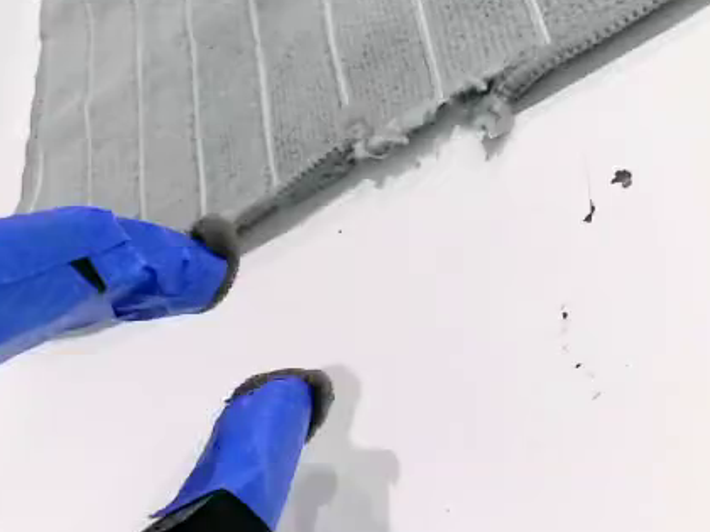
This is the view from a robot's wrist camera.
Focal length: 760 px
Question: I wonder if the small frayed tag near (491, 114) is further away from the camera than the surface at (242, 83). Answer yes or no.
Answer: No.

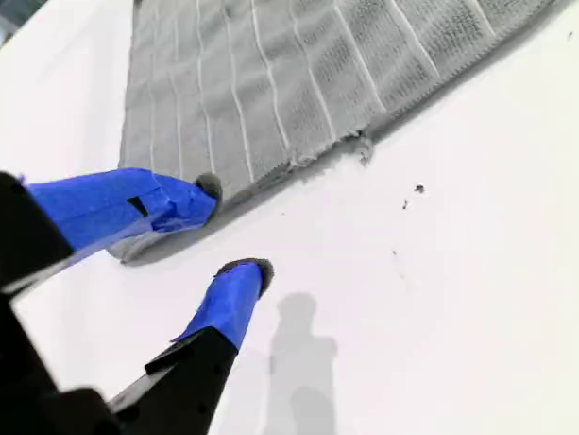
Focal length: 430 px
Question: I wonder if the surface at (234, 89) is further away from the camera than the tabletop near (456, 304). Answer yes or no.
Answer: Yes.

